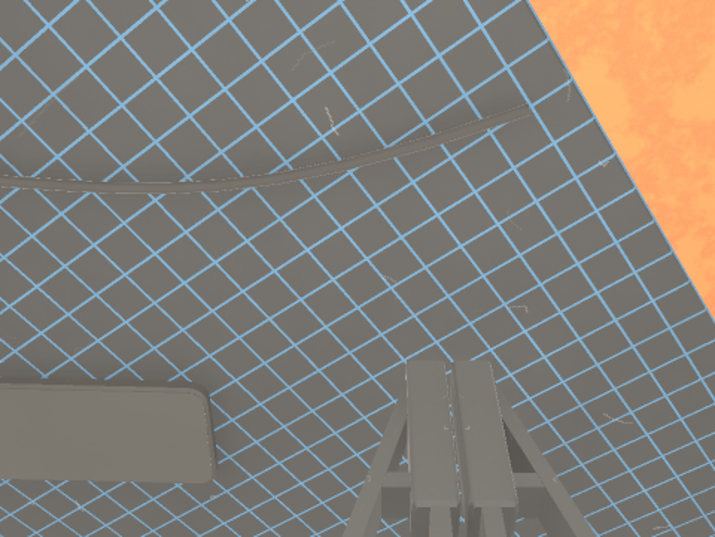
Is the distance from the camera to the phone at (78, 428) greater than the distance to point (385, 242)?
yes

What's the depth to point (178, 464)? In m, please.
0.397 meters

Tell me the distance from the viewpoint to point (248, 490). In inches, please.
16.4 inches

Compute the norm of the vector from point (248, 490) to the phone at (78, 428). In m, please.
0.099 meters

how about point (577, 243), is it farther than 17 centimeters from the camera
yes

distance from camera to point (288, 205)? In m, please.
0.323 meters

